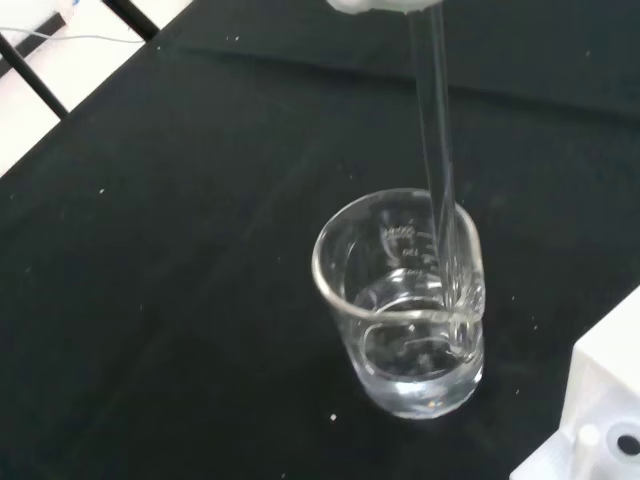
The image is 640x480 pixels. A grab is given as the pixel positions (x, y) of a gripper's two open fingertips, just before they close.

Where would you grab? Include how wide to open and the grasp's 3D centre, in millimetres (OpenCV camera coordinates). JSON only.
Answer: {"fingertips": [[304, 311], [506, 266]], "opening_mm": 89, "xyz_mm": [35, 21, 264]}

